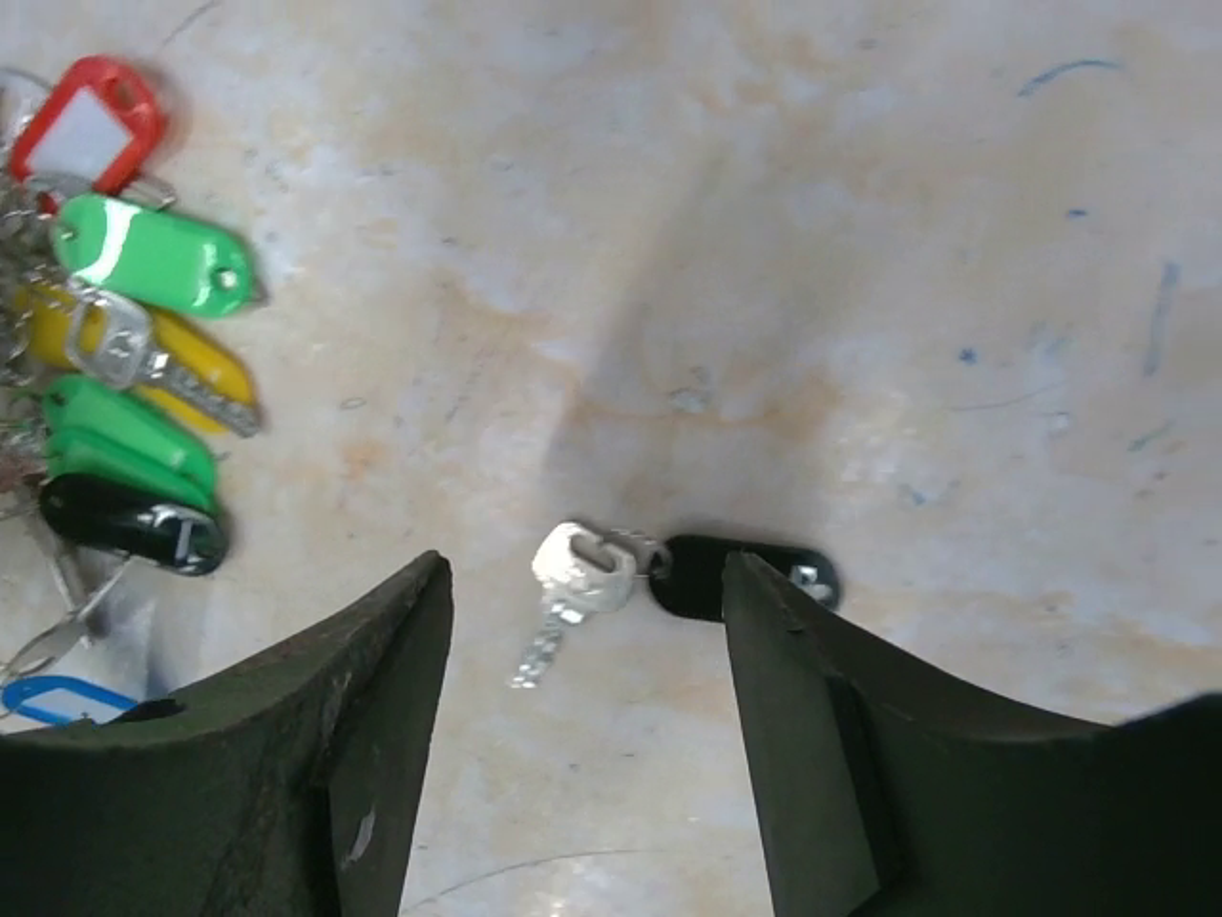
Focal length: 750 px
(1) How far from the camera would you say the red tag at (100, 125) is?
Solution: 176 mm
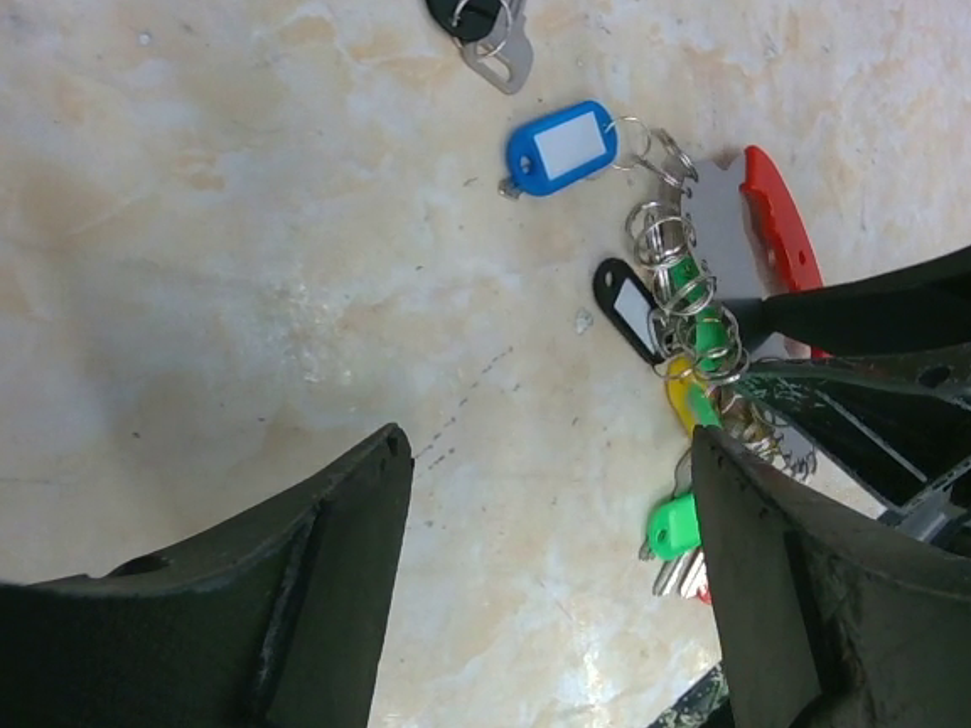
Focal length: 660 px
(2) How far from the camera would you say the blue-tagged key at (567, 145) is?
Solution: 204 mm
